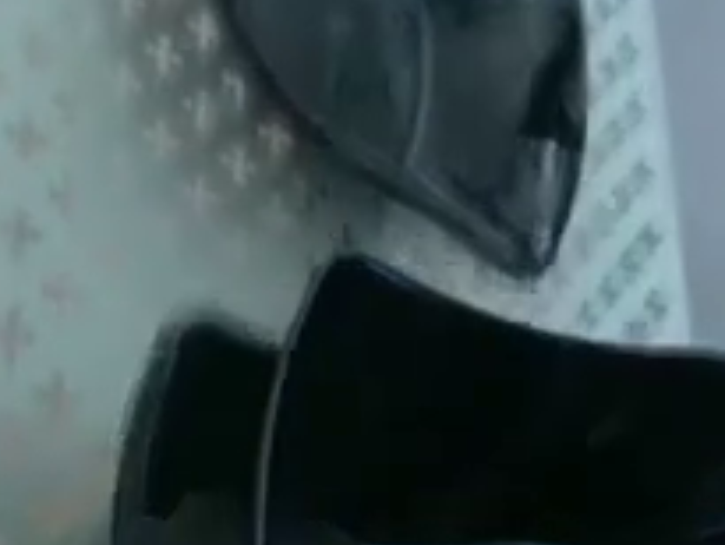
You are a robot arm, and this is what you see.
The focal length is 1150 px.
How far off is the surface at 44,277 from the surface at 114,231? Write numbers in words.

Three centimetres.

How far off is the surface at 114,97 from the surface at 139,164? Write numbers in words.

Two centimetres.

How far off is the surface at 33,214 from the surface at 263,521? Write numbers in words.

Twenty-six centimetres.

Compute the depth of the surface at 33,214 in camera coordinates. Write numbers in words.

Thirty-three centimetres.

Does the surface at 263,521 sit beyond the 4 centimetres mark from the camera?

Yes.

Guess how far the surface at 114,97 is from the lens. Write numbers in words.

Thirty-seven centimetres.

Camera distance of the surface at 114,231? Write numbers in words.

Thirty-five centimetres.

